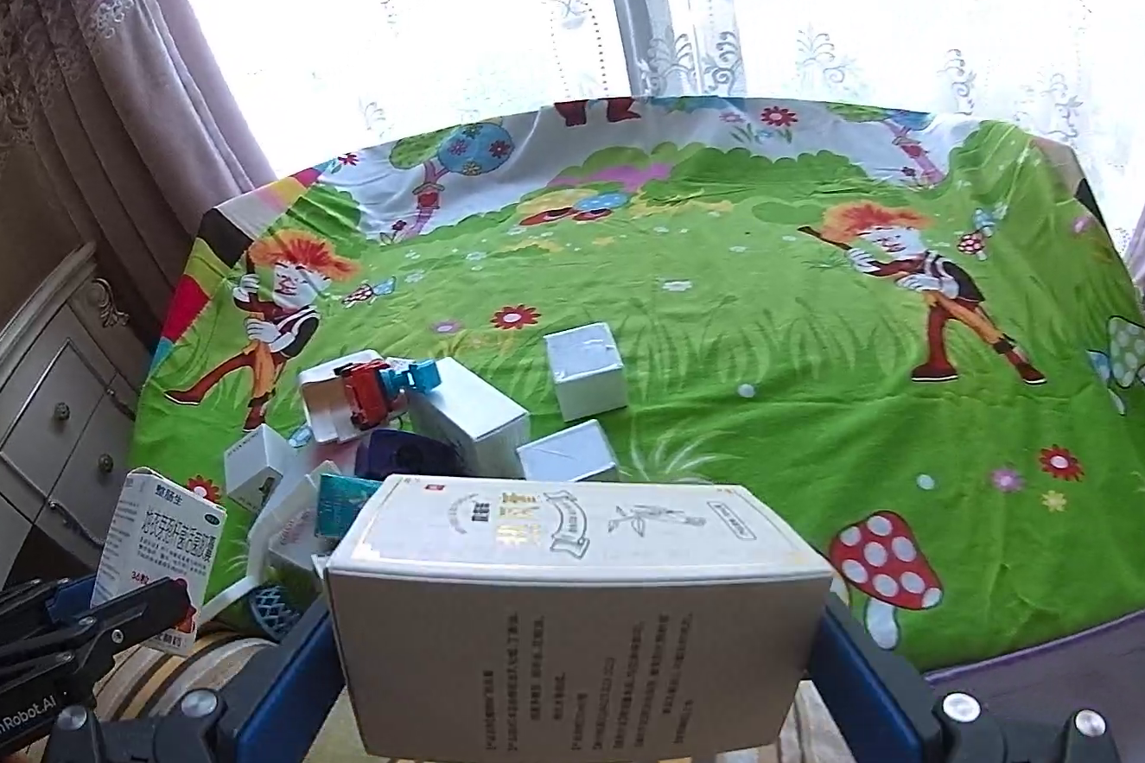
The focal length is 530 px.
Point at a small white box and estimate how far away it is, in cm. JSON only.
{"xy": [585, 362], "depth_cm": 30.3}
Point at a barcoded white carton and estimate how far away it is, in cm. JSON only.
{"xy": [518, 624], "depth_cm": 8.7}
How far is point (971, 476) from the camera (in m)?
0.239
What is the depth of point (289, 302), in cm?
48.0
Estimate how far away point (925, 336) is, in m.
0.309
